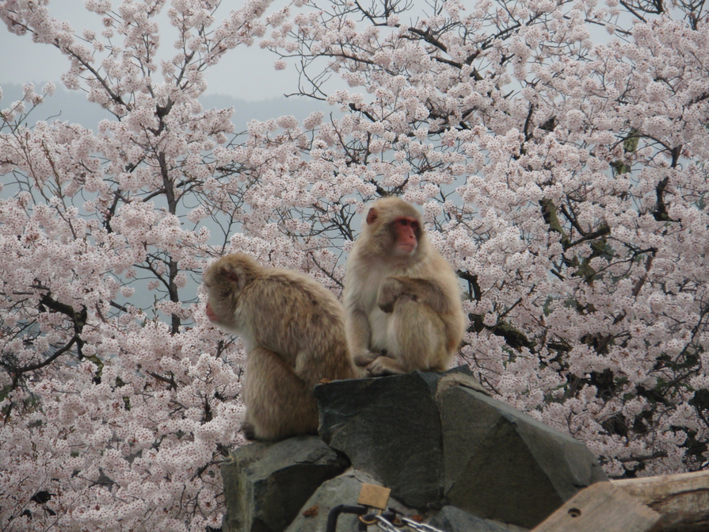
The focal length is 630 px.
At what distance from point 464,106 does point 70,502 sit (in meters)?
8.04

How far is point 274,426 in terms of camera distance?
4.49 meters

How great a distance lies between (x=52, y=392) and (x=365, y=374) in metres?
4.71

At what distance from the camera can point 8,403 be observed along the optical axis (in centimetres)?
922

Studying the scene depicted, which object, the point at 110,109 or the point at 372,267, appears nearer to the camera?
the point at 372,267

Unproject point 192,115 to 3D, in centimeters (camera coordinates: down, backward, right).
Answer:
(-223, -941, -241)

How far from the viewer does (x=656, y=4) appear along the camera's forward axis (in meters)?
10.0

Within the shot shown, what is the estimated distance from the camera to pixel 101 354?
7688mm

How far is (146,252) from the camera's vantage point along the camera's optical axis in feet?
26.3

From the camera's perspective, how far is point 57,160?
339 inches

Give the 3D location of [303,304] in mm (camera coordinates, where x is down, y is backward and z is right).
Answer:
(270, -4508, -360)

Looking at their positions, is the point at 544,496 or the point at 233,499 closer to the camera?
the point at 544,496

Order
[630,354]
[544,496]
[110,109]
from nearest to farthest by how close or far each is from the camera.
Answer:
[544,496], [630,354], [110,109]

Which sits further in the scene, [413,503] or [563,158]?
[563,158]

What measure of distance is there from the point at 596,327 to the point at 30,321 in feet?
24.9

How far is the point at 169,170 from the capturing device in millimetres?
9133

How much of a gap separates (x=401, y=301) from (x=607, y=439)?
4804 mm

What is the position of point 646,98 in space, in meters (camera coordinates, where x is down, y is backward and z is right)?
(-2.41, -9.14, 4.21)

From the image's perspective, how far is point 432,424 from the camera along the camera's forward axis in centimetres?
407

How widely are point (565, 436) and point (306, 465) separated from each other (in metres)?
1.70

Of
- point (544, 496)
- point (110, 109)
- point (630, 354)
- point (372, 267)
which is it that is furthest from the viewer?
point (110, 109)

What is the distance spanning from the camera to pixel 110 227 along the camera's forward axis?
8.77 m

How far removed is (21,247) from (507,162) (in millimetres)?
5915
